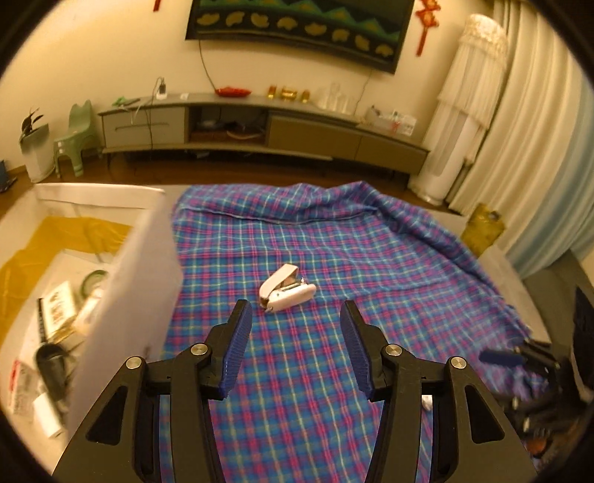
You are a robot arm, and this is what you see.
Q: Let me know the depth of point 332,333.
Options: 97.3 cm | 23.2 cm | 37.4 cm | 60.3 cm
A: 23.2 cm
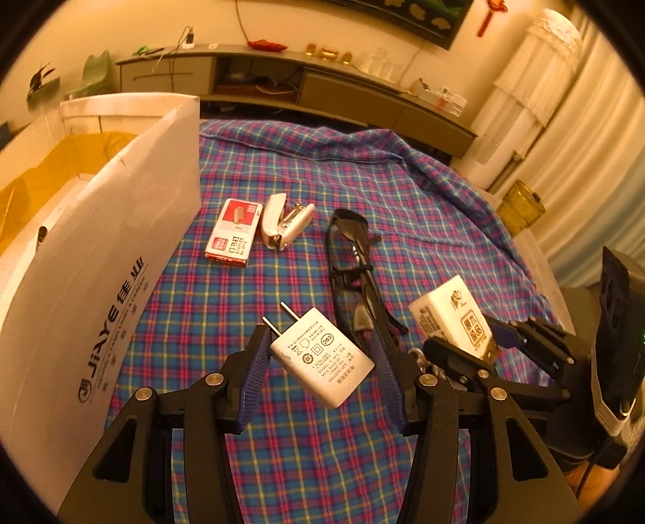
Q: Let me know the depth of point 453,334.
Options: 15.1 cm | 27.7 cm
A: 15.1 cm
